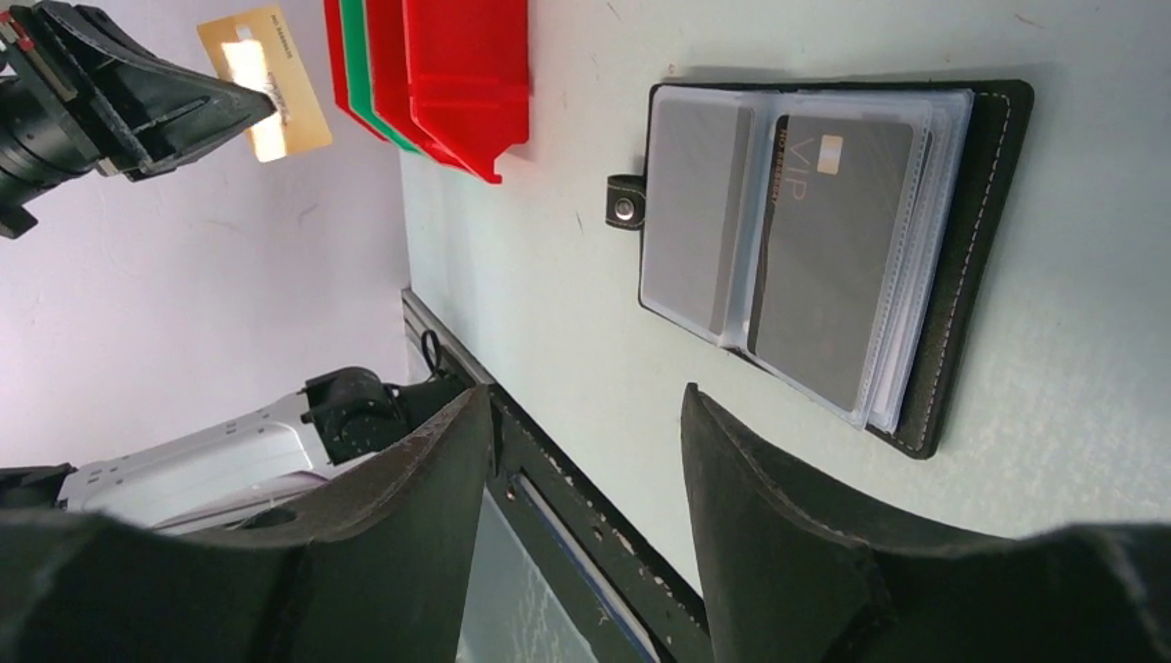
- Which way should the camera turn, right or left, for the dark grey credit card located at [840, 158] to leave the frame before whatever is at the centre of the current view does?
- Left
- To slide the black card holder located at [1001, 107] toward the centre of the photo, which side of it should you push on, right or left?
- Right
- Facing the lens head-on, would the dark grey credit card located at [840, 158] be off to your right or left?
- Left
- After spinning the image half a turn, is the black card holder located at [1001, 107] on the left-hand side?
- Yes
